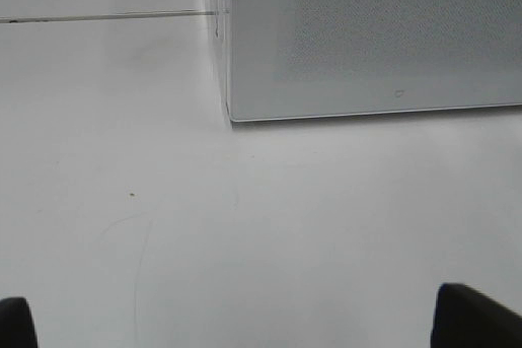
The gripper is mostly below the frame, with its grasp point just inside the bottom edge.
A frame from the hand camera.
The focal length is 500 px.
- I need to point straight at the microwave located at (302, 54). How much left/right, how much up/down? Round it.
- 7 cm right, 4 cm up.
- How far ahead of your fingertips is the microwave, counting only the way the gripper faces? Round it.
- 40 cm.
